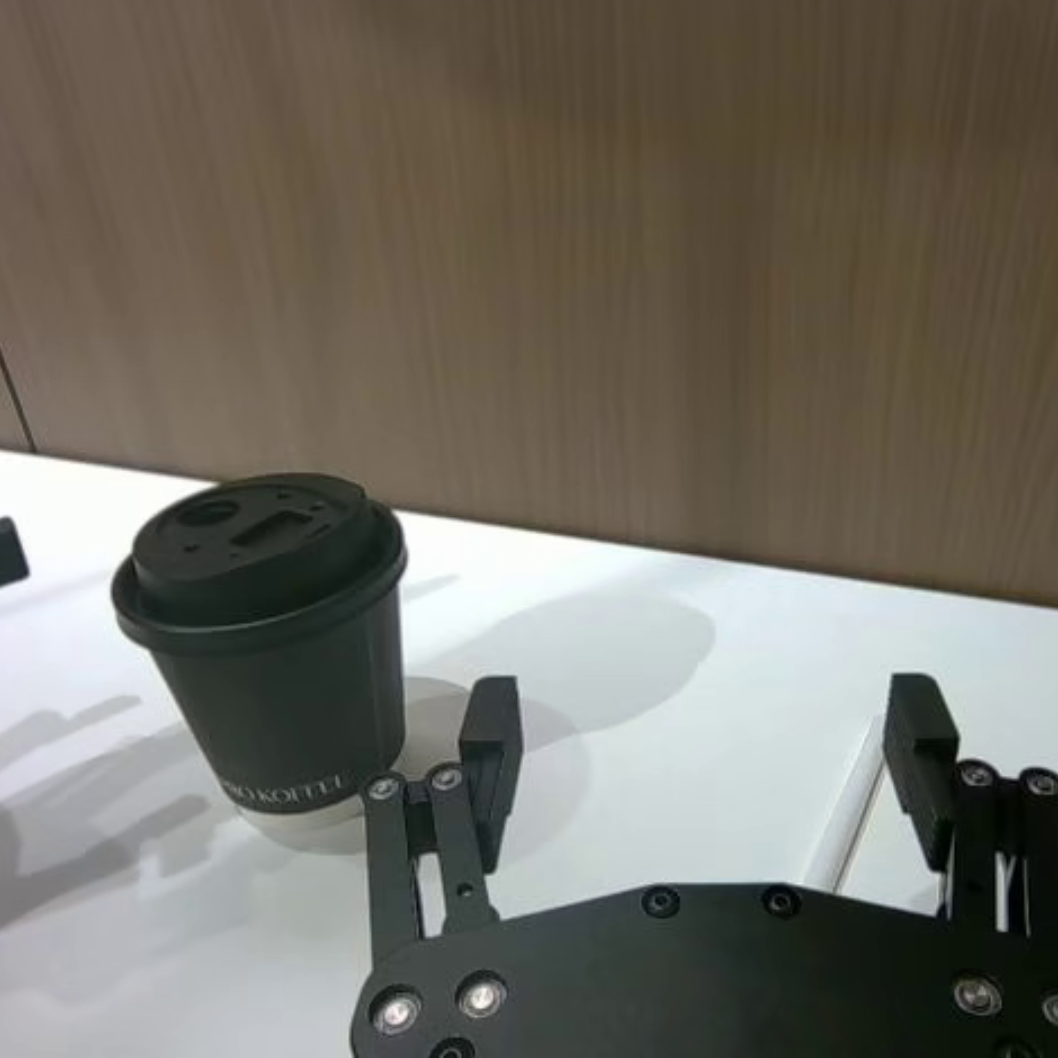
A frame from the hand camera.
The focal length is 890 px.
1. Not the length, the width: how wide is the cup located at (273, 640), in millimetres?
I'd estimate 80 millimetres.
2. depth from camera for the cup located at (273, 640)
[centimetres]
That's 25 centimetres.
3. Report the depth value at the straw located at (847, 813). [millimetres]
The depth is 313 millimetres.
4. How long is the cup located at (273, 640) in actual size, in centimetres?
11 centimetres.
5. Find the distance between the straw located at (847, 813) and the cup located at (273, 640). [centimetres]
It comes to 20 centimetres.
